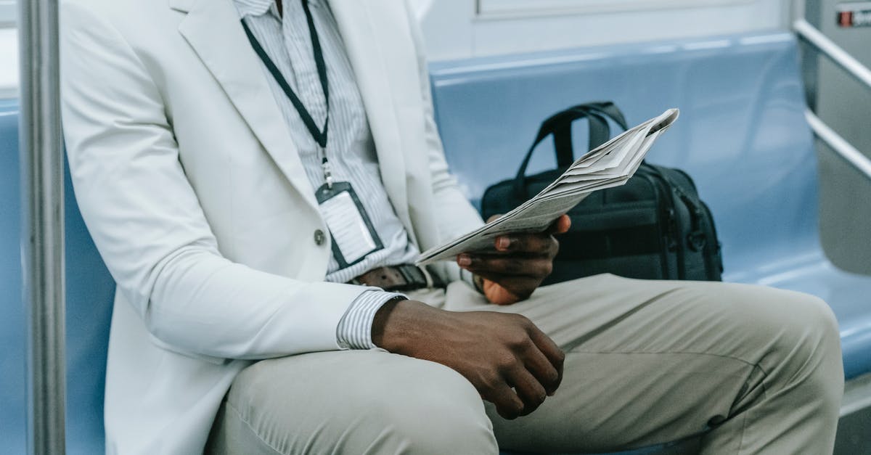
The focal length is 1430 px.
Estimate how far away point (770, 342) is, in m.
1.607
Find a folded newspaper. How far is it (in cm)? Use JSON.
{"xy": [565, 190], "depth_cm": 141.8}
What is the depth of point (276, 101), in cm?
169.3
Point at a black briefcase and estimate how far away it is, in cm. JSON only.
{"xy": [620, 213], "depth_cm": 198.6}
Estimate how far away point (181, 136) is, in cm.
158.7
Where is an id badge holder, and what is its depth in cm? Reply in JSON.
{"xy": [348, 224], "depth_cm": 169.9}
